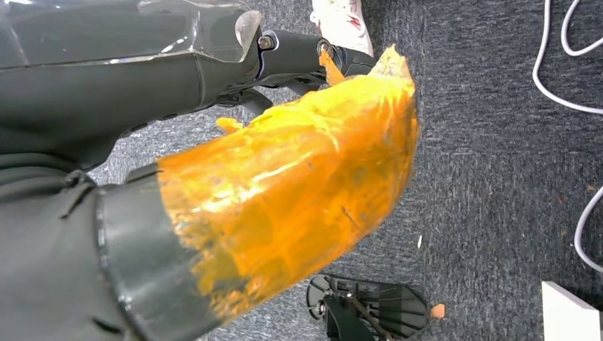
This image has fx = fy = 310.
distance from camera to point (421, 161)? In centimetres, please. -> 61.5
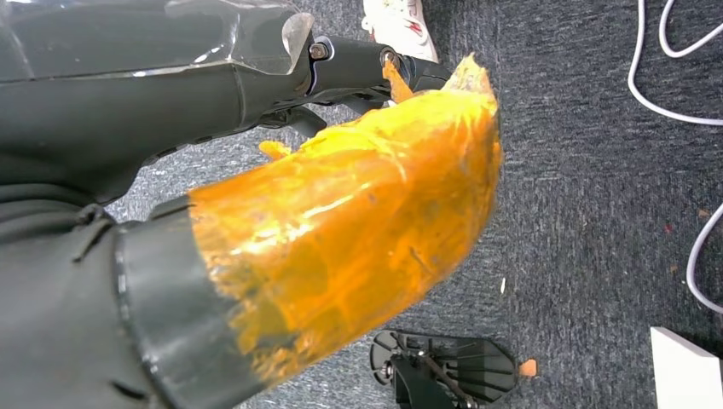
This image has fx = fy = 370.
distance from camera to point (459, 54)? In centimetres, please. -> 66.8
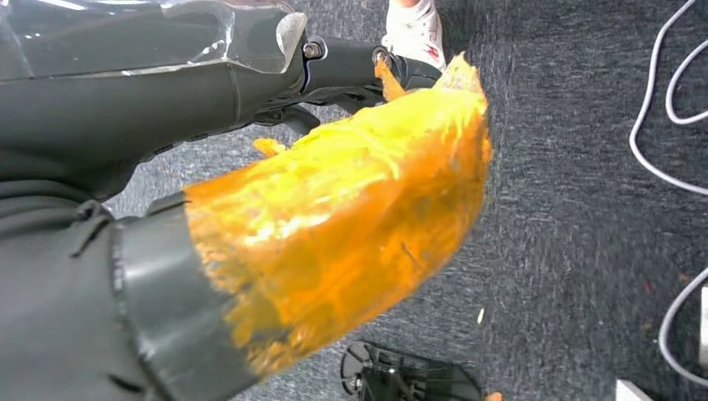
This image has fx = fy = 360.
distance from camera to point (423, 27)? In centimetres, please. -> 63.8
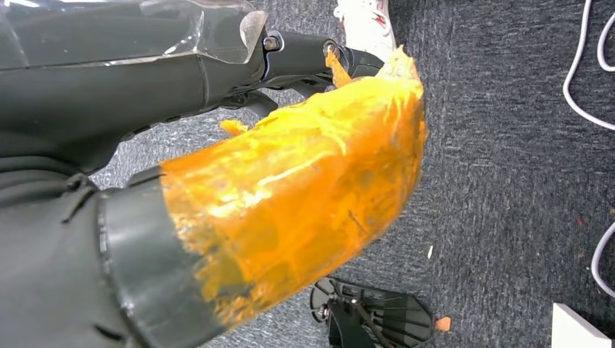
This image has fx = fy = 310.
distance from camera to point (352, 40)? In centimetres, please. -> 62.8
